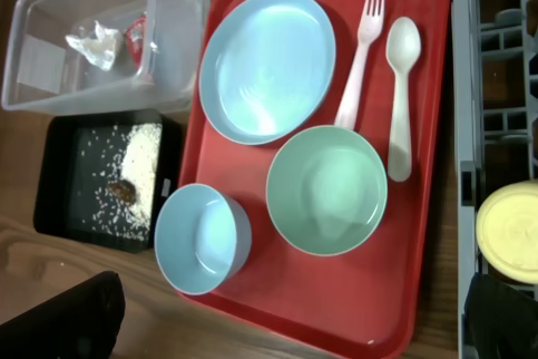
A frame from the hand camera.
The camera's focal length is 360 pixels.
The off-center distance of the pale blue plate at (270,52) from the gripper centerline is 33 mm left.
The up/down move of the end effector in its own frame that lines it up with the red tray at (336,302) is 210 mm down.
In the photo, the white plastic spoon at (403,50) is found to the right of the gripper.
